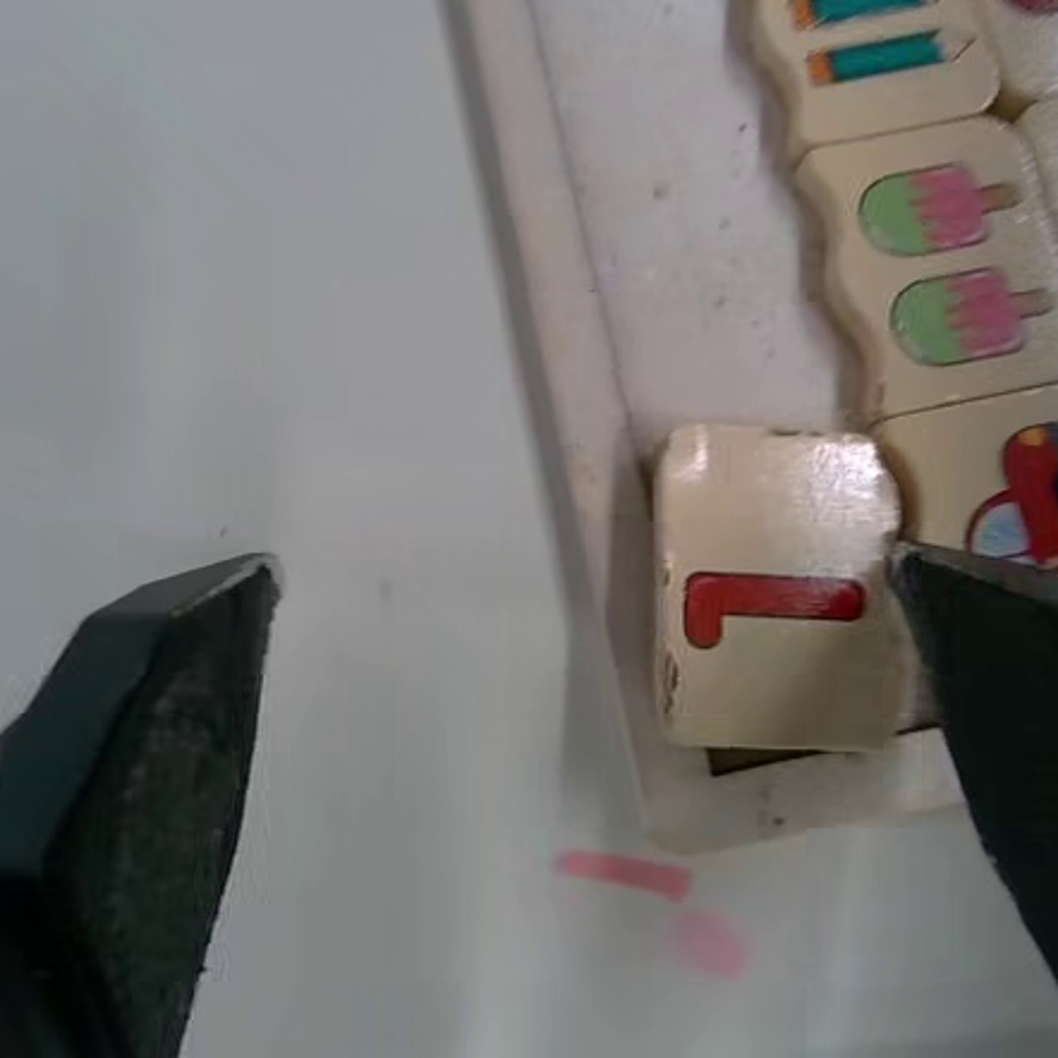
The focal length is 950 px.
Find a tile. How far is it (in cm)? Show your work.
Position in the image: (779, 649)
Edge pixels: (780, 434), (780, 748)
Span in the image = 748 − 434 = 314 px
True span ≈ 3.6 cm
Distance = focal length × true span / span in the image = 950 × 3.6 / 314 = 10.9 cm
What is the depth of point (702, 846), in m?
0.11
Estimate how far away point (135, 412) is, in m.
0.12
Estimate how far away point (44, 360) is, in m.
0.12
